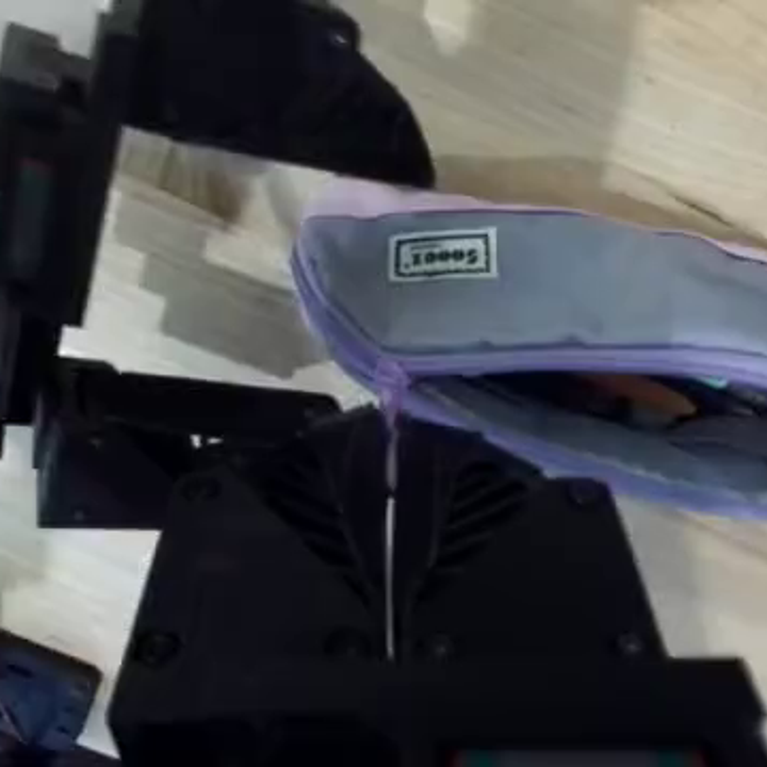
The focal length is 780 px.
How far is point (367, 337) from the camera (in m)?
0.258
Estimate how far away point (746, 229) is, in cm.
32.0
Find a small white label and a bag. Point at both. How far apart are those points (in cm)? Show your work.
Small white label: pixel (431, 254), depth ≈ 28.1 cm
Bag: pixel (644, 352), depth ≈ 24.3 cm
Gap in the image plane ≈ 7.4 cm
Depth gap = 28.1 − 24.3 = 3.8 cm
Straight-line distance = √(gap in the image plane² + depth gap²) = √(7.4² + 3.8²) = 8.3 cm
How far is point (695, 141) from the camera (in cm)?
30.8
